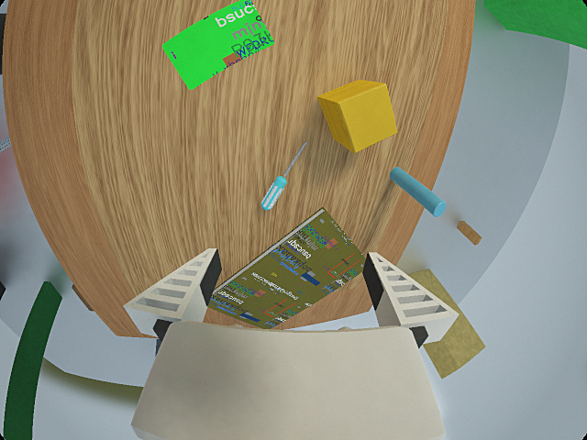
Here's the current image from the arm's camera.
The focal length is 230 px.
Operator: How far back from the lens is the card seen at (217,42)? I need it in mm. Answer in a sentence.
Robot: That's 143mm.
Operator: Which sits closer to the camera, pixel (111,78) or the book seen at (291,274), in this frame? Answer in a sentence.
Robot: I'd say pixel (111,78).
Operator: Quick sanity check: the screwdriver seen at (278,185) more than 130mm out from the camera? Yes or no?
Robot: yes
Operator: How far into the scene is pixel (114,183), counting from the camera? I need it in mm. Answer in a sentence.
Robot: It's about 187mm away.
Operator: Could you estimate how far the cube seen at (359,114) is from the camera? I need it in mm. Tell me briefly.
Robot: 166mm, roughly.
